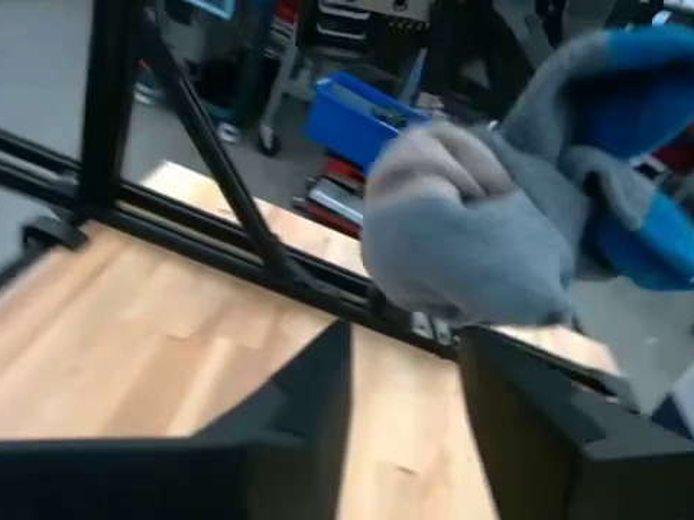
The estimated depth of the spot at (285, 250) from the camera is five hundred fifty-five millimetres.
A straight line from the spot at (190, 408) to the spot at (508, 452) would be three hundred seventy-eight millimetres long.
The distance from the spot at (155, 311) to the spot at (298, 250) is two hundred two millimetres.
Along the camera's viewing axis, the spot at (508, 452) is seventy-eight millimetres out.
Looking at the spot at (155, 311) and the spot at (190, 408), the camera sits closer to the spot at (190, 408).
